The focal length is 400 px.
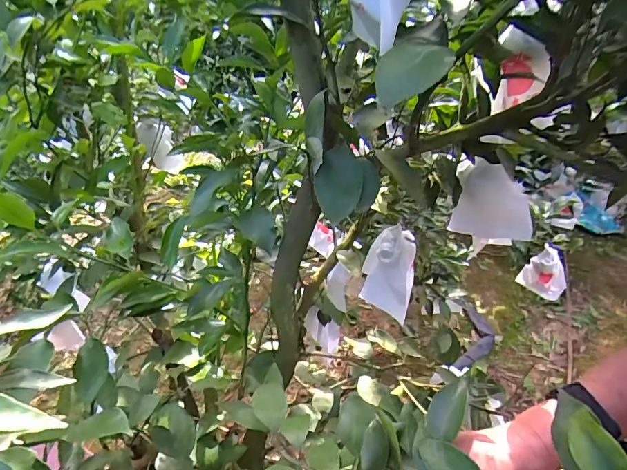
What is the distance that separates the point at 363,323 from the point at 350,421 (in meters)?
1.331

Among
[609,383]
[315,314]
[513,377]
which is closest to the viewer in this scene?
[609,383]

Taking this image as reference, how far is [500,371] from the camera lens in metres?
1.437

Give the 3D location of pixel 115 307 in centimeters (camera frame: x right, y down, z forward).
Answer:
(-27.1, 10.0, 55.1)

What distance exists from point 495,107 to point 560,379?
4.201 ft

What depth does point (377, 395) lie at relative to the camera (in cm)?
50.3

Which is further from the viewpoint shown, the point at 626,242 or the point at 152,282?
the point at 626,242

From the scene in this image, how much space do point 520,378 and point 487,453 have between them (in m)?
1.255

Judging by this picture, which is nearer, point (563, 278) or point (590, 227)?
point (563, 278)

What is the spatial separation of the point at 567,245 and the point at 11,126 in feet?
4.384

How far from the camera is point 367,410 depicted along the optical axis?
35.8cm

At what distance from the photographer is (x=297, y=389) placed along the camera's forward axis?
33.19 inches

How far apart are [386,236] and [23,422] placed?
596mm

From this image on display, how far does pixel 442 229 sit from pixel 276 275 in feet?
2.285

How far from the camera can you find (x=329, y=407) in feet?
1.660

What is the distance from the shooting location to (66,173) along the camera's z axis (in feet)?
2.403

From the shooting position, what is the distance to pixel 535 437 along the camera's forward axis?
35.6 centimetres

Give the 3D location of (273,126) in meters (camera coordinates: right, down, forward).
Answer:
(-0.053, -0.143, 0.529)

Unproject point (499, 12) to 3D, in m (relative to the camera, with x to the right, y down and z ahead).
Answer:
(0.110, -0.131, 0.238)

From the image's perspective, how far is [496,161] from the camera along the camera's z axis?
58.5 cm

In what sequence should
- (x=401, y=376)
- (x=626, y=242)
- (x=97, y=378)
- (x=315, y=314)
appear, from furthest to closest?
1. (x=626, y=242)
2. (x=315, y=314)
3. (x=401, y=376)
4. (x=97, y=378)

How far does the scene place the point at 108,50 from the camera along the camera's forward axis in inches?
19.13

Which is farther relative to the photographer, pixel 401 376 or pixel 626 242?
pixel 626 242
